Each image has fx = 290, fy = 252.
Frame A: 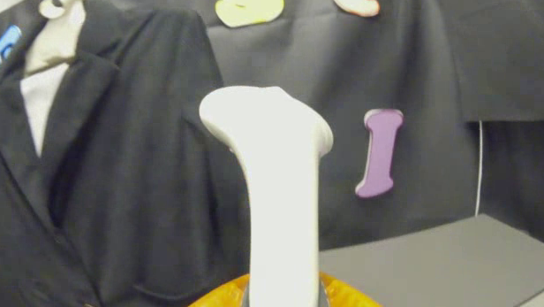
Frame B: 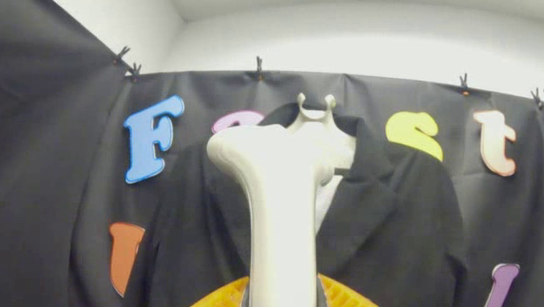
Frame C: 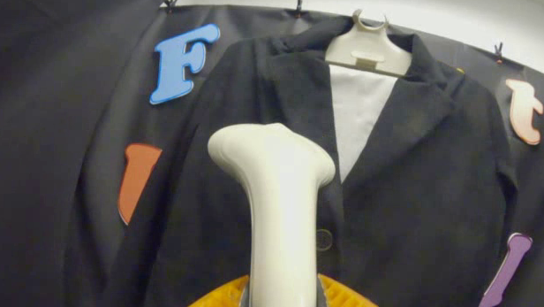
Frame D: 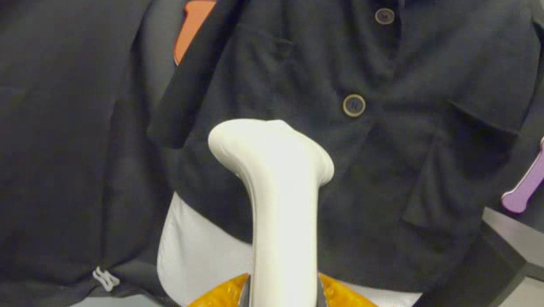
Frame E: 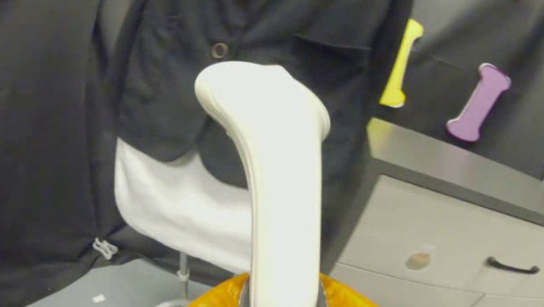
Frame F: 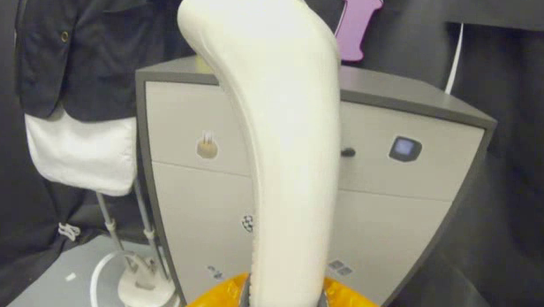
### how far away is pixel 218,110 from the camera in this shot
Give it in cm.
38.5

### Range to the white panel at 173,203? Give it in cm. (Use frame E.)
43.7

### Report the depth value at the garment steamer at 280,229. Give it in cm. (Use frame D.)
12.6

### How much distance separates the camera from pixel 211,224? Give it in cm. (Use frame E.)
42.5

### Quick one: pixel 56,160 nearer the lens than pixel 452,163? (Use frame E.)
no

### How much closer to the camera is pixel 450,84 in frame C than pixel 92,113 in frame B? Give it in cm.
60.6

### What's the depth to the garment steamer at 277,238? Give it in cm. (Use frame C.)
12.2

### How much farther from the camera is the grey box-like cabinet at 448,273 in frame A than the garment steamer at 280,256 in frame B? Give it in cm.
24.4

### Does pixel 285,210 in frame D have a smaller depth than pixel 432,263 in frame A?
yes

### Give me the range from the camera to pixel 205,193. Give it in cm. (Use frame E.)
42.3

